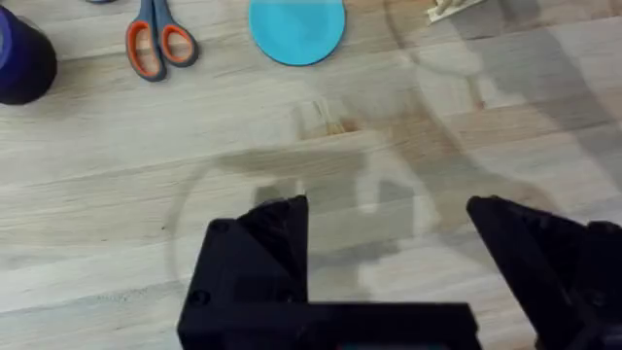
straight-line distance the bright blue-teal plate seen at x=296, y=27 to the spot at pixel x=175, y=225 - 28 centimetres
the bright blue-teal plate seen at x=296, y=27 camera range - 43 centimetres
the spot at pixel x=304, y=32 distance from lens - 43 centimetres
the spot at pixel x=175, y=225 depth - 42 centimetres
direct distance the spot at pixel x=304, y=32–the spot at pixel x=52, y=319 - 45 centimetres
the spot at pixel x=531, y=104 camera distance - 45 centimetres
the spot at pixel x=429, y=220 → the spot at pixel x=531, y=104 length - 20 centimetres
